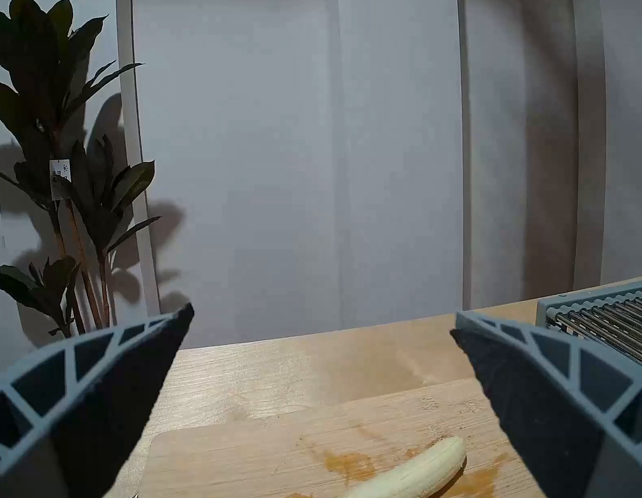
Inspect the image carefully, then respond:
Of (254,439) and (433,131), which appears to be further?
(433,131)

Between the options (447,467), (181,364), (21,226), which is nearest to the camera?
(447,467)

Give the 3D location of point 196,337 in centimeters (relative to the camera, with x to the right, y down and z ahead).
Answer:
(-55.0, 40.0, 175.7)

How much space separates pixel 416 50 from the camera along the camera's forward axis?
1444mm

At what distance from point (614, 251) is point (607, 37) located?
1.07 meters

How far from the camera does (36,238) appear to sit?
53.16 inches

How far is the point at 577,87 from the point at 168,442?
2305 mm

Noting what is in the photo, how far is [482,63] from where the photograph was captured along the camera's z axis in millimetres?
1709

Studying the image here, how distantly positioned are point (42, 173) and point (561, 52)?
90.80 inches

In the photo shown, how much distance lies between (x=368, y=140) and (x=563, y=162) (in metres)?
1.15

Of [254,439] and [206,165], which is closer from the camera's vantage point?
[254,439]

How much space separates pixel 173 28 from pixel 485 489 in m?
1.71

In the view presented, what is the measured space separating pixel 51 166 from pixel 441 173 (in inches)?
55.24

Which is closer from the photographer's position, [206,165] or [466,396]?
[466,396]

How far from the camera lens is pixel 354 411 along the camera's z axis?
396mm

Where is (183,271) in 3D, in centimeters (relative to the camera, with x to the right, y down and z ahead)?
(-58.5, 10.4, 167.7)

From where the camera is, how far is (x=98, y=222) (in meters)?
1.28

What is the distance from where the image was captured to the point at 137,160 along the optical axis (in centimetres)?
147.2

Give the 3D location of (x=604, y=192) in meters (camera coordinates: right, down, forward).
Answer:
(1.394, -0.256, 1.774)

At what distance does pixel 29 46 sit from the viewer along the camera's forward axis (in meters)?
0.94

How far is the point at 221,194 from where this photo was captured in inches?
64.13

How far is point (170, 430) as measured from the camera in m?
0.38

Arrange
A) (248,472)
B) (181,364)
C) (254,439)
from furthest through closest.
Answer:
1. (181,364)
2. (254,439)
3. (248,472)
